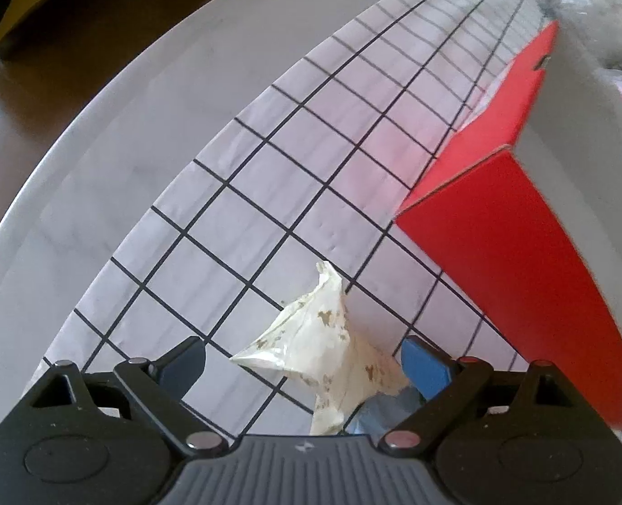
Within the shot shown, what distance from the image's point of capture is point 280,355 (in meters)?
0.138

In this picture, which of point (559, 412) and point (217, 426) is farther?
point (217, 426)

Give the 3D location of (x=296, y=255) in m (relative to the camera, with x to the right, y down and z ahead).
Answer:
(-0.008, 0.002, 0.196)

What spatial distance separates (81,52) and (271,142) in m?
1.209

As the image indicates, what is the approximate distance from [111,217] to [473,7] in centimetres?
43.4

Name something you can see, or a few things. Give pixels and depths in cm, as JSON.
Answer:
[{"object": "cream speckled snack packet", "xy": [325, 356], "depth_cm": 13.3}]

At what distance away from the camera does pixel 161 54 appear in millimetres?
202

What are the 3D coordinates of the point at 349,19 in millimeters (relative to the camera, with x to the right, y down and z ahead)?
(35, -202, 243)

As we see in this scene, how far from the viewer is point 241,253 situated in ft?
0.620

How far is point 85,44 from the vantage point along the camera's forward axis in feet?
2.800

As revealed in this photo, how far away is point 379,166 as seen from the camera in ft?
0.717

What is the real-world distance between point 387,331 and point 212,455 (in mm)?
159

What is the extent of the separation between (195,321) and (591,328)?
0.214m

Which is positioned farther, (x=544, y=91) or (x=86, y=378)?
(x=544, y=91)

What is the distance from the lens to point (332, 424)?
0.131 m

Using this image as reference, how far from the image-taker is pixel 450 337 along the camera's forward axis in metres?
0.208

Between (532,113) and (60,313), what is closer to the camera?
(60,313)

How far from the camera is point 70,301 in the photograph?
0.162 meters
